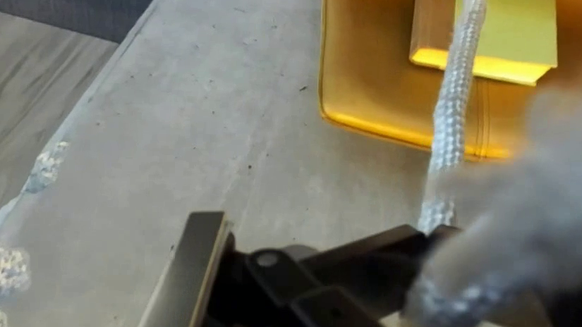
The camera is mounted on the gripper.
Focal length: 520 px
Prompt: Between pixel <332, 33> and pixel <400, 266>, which is at greater depth? Reply in plain English.
Response: Pixel <332, 33> is further away.

Prompt: Based on this photo, what's the distance between pixel <332, 33> and pixel <420, 8>? Reply in plain English.
Response: About 10.2 centimeters.

Prompt: Estimate the distance from the camera to pixel <420, 8>. Reply in plain English.
Response: Maybe 56.9 centimeters.

Prompt: Checking: how far is pixel <241, 105> from pixel <400, 266>? Reply in plain English.
Response: roughly 63.1 centimeters

Prompt: Pixel <241, 105> — depth? Reply in plain English.
Response: It's roughly 74.6 centimeters from the lens.

